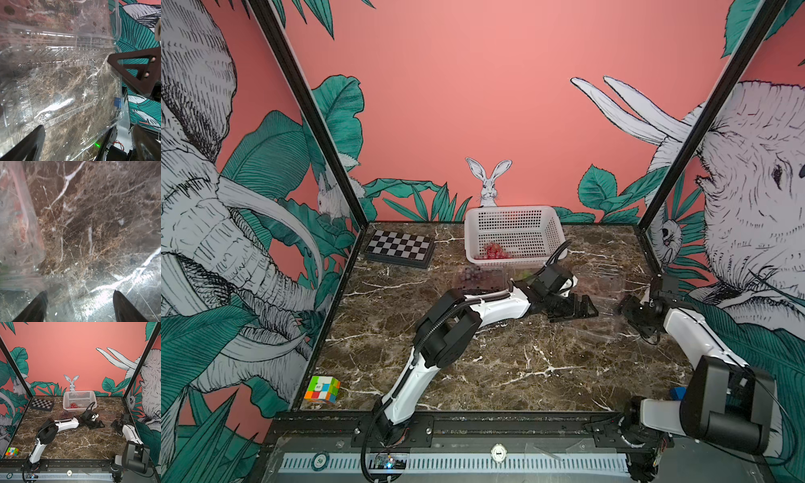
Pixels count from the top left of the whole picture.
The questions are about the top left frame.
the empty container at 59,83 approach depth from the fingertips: 80 mm
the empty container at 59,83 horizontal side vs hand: Left
